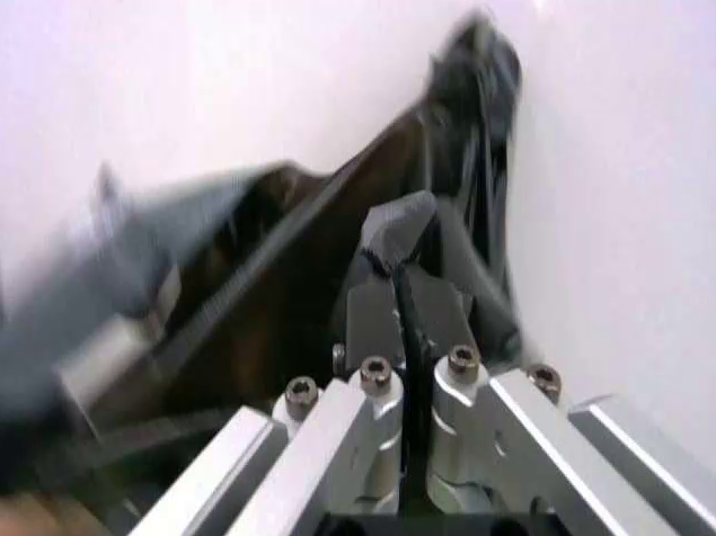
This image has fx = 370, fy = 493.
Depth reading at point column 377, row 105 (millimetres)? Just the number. 315
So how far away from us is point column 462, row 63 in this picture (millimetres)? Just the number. 225
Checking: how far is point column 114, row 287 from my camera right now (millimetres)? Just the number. 149
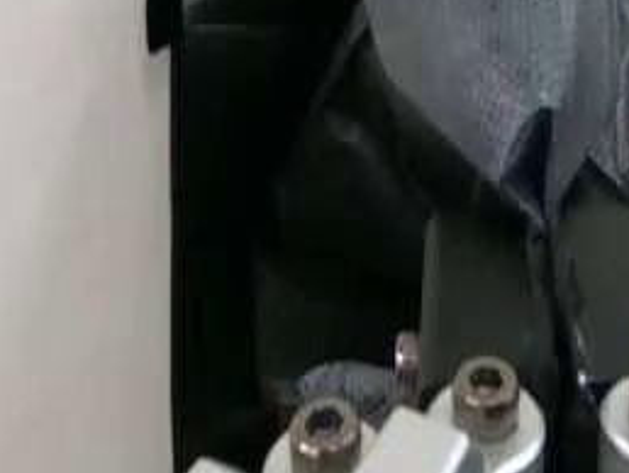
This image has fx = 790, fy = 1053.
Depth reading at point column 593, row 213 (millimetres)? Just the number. 107
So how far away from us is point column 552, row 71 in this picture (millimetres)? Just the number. 101
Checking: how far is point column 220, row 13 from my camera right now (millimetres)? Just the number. 281
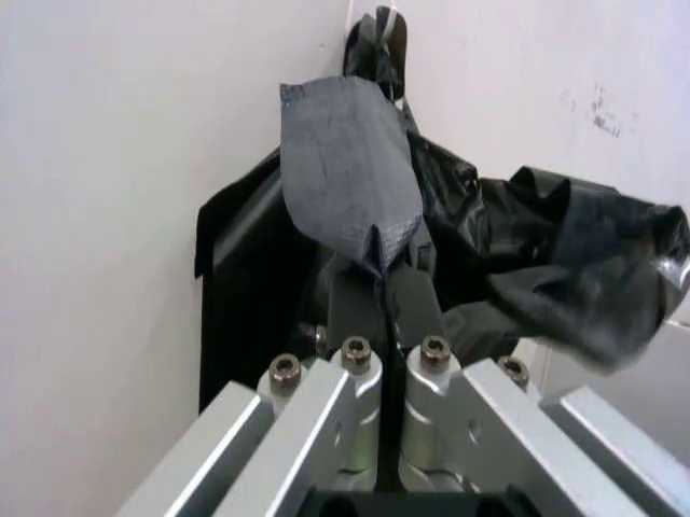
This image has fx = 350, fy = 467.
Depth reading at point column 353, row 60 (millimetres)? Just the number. 325
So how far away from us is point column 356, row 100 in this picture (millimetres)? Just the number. 122
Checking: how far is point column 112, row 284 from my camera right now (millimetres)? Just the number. 258
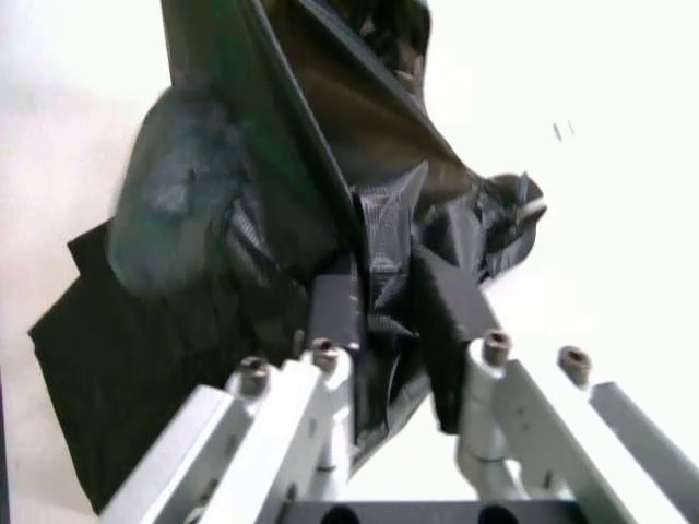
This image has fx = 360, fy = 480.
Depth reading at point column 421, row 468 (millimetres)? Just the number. 305
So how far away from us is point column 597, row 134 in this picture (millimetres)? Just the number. 320
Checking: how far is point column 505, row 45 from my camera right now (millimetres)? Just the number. 347
